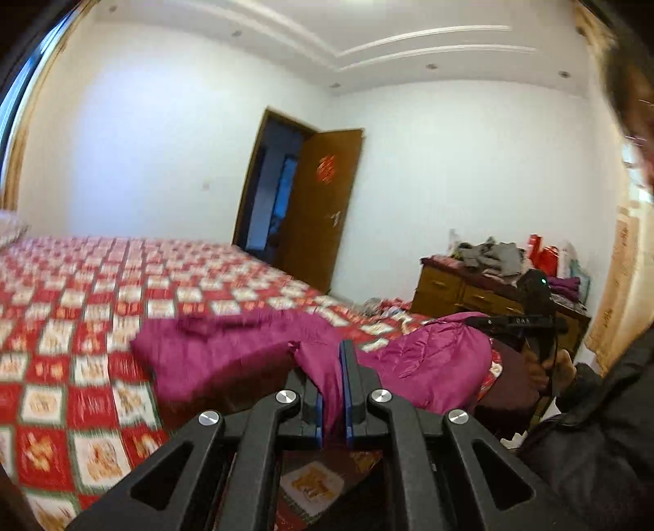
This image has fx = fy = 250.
1. Which one is closer up, the open door @ 323,213 or the wooden dresser @ 470,290?
the wooden dresser
2. I'd like the distance from the camera to the spot at 419,322. Give it in feet. A rough figure will do.
3 feet
3. does the spot at 331,103 sit closer to the lens than the spot at 267,91 does
True or false?
false
4. How far is the spot at 331,103 away from the spot at 387,132? Give it in feet. A rough figure will do.
4 feet
5. I'd like the distance from the camera to the spot at 455,112. Give it in feet. A rough figure will do.
5 feet
6. Of the spot at 492,162 and the spot at 387,132, is the latter farther from the camera? True or false?
true
